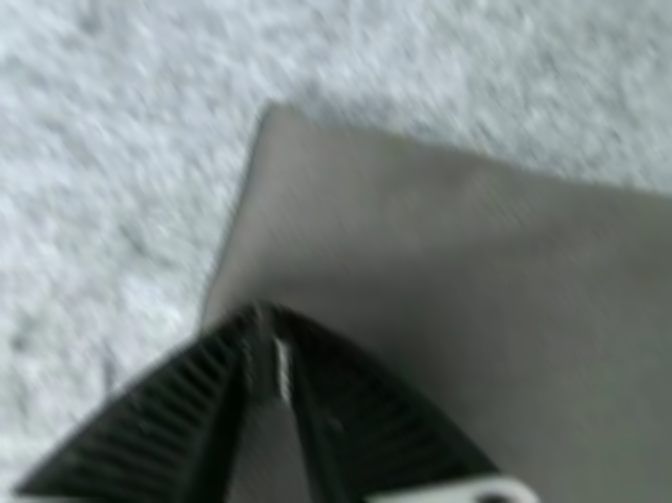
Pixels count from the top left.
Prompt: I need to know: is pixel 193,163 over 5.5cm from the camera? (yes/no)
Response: yes

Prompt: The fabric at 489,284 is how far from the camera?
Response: around 12.2cm

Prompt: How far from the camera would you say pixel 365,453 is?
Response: around 8.8cm

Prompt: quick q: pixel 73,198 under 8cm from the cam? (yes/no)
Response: no

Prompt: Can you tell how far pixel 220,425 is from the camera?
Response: around 9.8cm

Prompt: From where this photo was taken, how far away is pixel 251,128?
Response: around 10.6cm

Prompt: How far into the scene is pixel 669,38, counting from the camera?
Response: around 11.3cm

